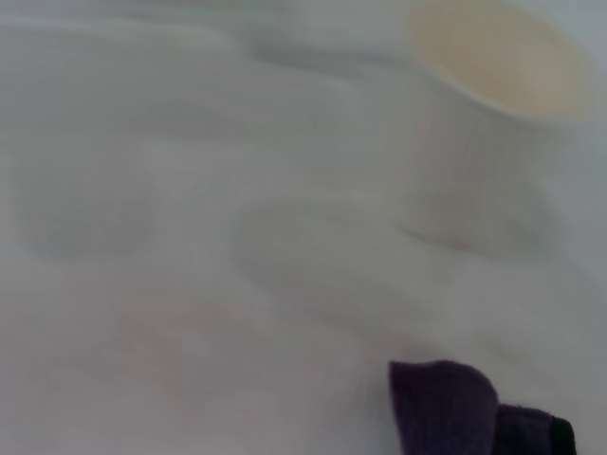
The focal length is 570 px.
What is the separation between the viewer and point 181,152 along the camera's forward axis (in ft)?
0.831

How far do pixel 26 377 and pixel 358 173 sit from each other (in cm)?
15.9

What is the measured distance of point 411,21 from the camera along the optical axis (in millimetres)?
347

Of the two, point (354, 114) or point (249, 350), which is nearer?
point (249, 350)

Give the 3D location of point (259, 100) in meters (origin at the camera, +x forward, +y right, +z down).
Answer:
(0.281, -0.025, -0.063)

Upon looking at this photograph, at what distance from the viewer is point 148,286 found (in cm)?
21.5

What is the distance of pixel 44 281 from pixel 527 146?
9.65 inches

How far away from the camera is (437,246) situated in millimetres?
258

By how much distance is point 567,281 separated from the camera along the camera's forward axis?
26.8cm

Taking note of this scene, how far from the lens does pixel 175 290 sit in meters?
0.217

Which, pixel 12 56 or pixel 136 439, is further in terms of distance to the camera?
pixel 12 56

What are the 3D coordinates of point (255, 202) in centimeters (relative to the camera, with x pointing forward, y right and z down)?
(24.7, -2.3, -1.1)

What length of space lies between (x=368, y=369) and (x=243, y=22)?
196 mm

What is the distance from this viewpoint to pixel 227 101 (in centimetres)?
27.6

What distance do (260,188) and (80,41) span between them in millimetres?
115

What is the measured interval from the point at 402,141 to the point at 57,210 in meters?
0.162

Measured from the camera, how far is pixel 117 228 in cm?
22.5

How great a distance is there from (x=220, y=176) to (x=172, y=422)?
0.346ft

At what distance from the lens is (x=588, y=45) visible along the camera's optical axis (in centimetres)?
38.3

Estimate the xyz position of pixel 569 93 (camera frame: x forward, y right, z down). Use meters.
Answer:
(0.347, 0.155, -0.081)
